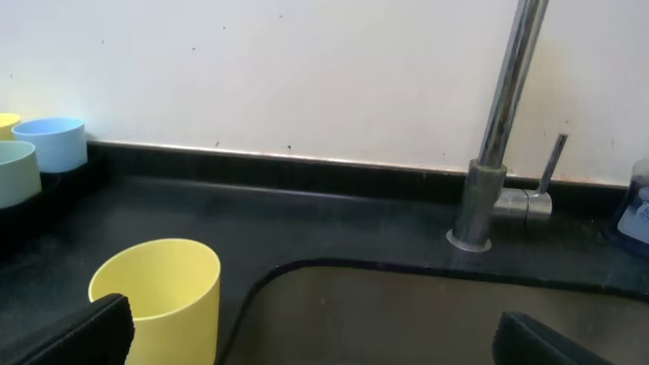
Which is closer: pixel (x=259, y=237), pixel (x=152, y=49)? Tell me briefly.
Pixel (x=259, y=237) and pixel (x=152, y=49) differ in depth, and the closer of them is pixel (x=259, y=237).
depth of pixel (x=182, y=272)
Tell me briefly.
Pixel (x=182, y=272) lies at roughly 25.7 centimetres from the camera.
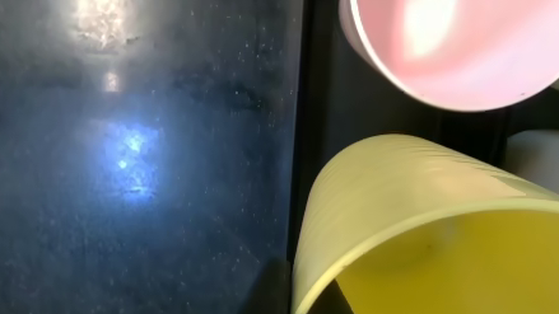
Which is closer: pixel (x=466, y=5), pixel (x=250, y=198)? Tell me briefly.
Pixel (x=466, y=5) and pixel (x=250, y=198) differ in depth, and the closer of them is pixel (x=466, y=5).
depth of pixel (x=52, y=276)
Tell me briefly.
Pixel (x=52, y=276) lies at roughly 22.4 centimetres from the camera.
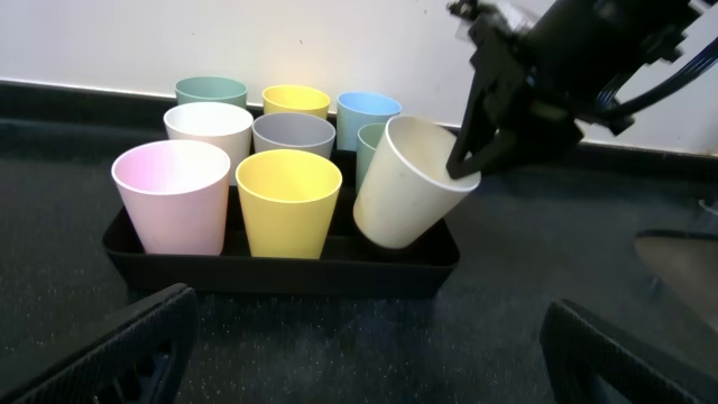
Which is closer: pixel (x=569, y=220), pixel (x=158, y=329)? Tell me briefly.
Pixel (x=569, y=220) and pixel (x=158, y=329) differ in depth, and the closer of them is pixel (x=158, y=329).
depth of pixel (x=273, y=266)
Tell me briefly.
Pixel (x=273, y=266) lies at roughly 26.6 centimetres from the camera.
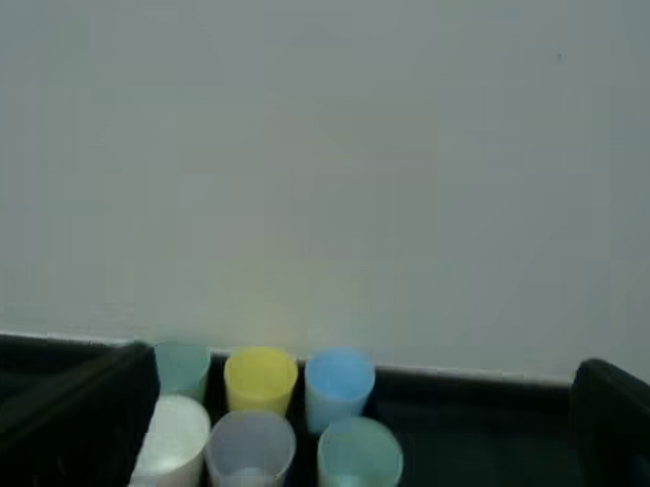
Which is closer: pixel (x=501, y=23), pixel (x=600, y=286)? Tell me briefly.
Pixel (x=501, y=23) and pixel (x=600, y=286) differ in depth, and the closer of them is pixel (x=501, y=23).
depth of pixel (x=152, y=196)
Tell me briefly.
Pixel (x=152, y=196) lies at roughly 45.0 centimetres from the camera.
